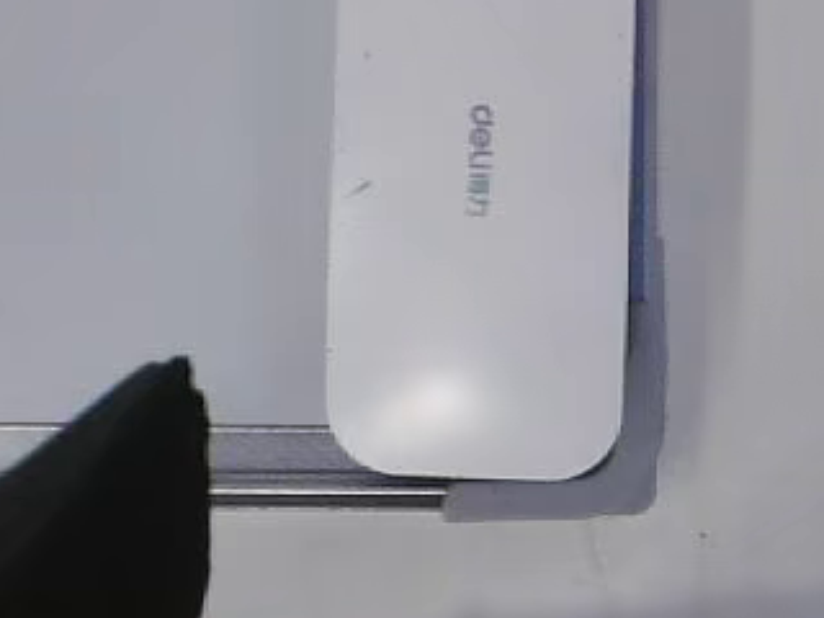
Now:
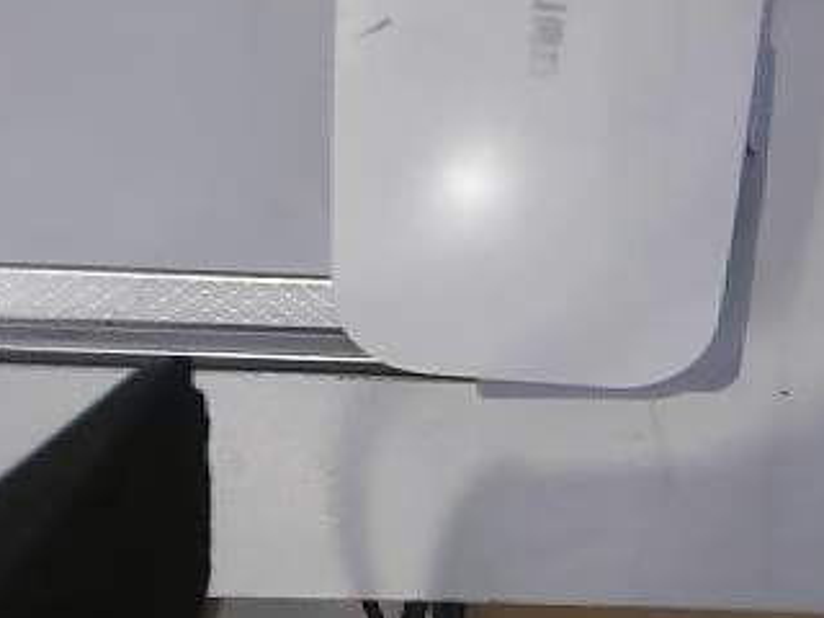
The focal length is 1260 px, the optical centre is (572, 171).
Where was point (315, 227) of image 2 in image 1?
[313, 384]
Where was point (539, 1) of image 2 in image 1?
[472, 163]
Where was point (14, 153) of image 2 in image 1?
[85, 332]
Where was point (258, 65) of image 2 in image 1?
[274, 255]
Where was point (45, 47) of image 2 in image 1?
[116, 248]
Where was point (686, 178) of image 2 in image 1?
[586, 293]
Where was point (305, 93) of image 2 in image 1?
[308, 275]
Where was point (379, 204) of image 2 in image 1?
[360, 325]
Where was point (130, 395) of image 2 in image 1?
on the gripper
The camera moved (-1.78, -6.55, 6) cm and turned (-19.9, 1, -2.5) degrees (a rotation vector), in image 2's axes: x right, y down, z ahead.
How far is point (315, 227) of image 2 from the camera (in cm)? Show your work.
Same point in image 1: (313, 384)
Lens distortion: small
Without the rotation = (313, 384) rotated by (19.9, -1, 2.5) degrees = (289, -70)
Parallax in y = -70 − 227 = -297 px
Pixels from centre = -70 − 171 = -241 px
Depth = (focal length × move down − pixels from centre × move ahead) ÷ parallax = (1260 × (-6.55) − (-241) × 6) ÷ (-297) = (-8253 − (-1446)) ÷ (-297) = -6807 ÷ (-297) = 22.9 cm
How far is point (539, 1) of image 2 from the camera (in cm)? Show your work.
Same point in image 1: (472, 163)
Lens distortion: small
Without the rotation = (472, 163) rotated by (19.9, -1, 2.5) degrees = (453, -300)
Parallax in y = -300 − 1 = -301 px
Pixels from centre = -300 − 171 = -471 px
Depth = (focal length × move down − pixels from centre × move ahead) ÷ parallax = (1260 × (-6.55) − (-471) × 6) ÷ (-301) = (-8253 − (-2826)) ÷ (-301) = -5427 ÷ (-301) = 18.0 cm
